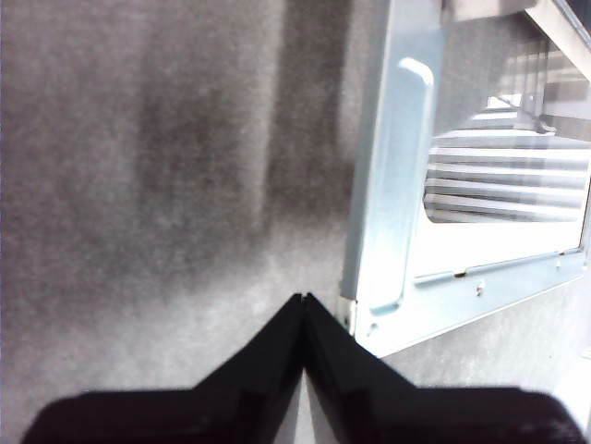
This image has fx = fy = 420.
Question: Range to the spot at pixel [454, 237]?
Answer: 158 mm

Question: In this picture, how far from the camera is the spot at pixel [470, 246]?
Answer: 169 mm

Question: From the camera's point of view, is the spot at pixel [189, 110] more than 230 mm away?
Answer: no

